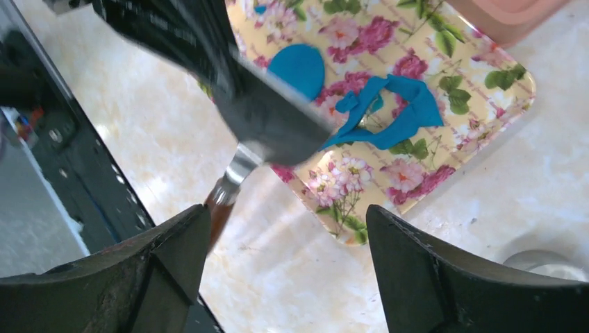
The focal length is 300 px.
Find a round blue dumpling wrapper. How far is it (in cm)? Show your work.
Position in the image: (297, 66)
Endpoints: (280, 50), (323, 82)
Span in pixels = √((323 - 280)² + (82 - 50)²) = 54 px
Real span ≈ 5.6 cm
Depth = focal length · real span / span in pixels = 300 · 5.6 / 54 = 31.1 cm
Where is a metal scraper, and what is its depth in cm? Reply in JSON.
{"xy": [280, 131], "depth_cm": 17.9}
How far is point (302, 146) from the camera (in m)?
0.179
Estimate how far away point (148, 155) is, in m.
0.385
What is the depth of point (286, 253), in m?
0.331
